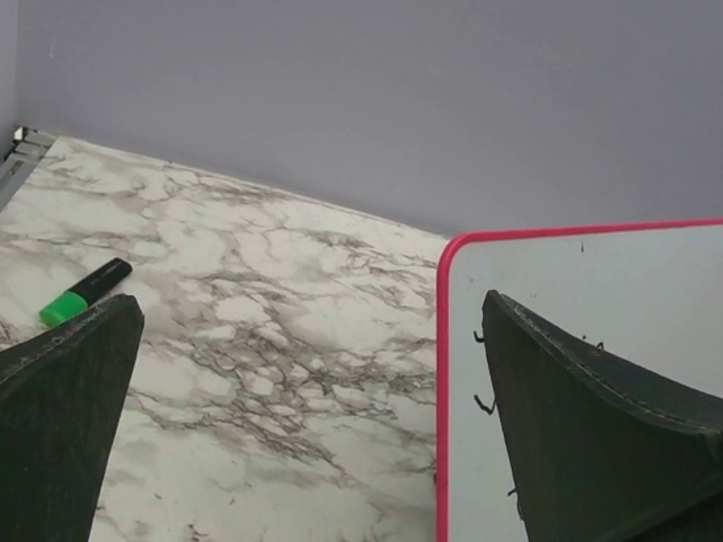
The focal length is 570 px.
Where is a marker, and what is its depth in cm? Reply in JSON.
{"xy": [93, 286], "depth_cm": 53.3}
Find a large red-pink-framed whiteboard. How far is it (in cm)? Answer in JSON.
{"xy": [631, 285], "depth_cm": 44.6}
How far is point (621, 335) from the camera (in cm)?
43.9
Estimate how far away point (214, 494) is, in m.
0.430
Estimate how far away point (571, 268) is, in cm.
39.8
